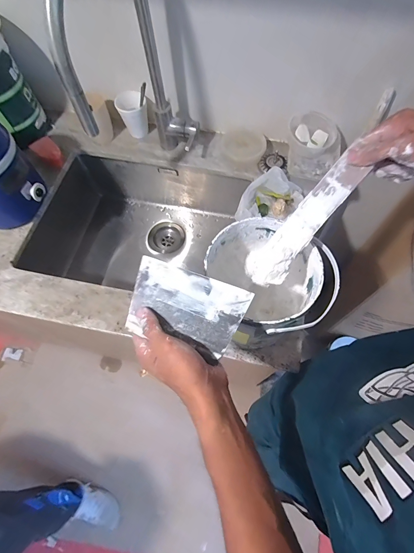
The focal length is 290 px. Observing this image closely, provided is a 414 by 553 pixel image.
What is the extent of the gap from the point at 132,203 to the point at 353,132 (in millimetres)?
678

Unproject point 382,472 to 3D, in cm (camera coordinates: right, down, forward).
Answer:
(12.9, 14.5, 20.9)

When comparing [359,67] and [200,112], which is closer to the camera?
[359,67]

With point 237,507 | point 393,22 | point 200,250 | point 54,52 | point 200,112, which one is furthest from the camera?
point 200,250

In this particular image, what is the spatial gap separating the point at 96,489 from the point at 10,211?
3.592 ft

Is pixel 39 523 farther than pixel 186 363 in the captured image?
Yes

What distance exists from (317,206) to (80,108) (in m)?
0.407

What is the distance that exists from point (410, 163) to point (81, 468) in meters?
1.450

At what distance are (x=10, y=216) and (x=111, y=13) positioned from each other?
0.485m

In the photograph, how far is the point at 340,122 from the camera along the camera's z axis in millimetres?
704

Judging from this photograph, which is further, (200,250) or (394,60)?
(200,250)

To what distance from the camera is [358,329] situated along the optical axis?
1105 mm

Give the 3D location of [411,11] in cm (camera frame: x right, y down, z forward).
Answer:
(35.6, -46.0, 48.7)

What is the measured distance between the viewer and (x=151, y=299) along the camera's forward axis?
0.355m

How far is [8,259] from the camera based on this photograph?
665 millimetres

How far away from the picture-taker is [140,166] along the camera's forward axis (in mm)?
830

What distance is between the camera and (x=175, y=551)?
3.650ft

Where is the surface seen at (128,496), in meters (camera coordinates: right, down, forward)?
(-0.314, 0.883, 1.189)

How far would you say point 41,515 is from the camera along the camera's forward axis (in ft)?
2.780

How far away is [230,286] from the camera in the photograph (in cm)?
34.3

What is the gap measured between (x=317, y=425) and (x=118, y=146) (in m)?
0.780

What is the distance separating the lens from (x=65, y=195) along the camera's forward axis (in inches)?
40.09

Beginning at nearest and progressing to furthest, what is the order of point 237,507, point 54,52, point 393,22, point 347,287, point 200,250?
point 237,507 → point 54,52 → point 393,22 → point 200,250 → point 347,287
